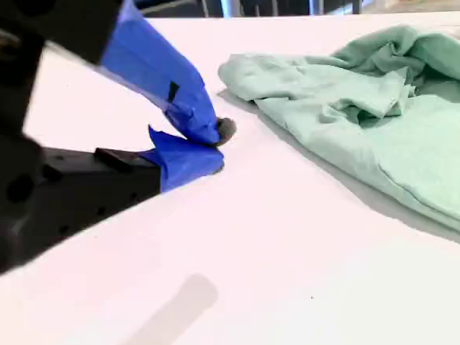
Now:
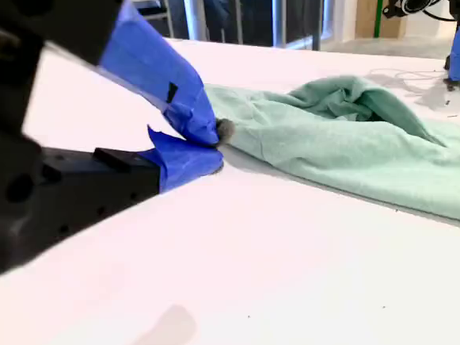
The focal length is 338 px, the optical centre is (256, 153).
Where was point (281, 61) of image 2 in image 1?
[321, 29]
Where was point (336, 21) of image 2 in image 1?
out of view
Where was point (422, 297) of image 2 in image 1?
out of view
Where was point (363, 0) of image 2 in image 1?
out of view
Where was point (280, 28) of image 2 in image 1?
out of view
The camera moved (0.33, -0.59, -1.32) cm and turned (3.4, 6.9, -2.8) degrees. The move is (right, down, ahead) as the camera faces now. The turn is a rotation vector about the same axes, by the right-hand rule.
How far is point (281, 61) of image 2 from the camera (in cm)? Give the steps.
Same point in image 1: (321, 29)
Lens distortion: too large to triangulate
Estimated depth ~ 49.0 cm
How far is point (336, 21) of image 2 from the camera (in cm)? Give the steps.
Same point in image 1: out of view, so can't triangulate
Estimated depth ~ 278.1 cm
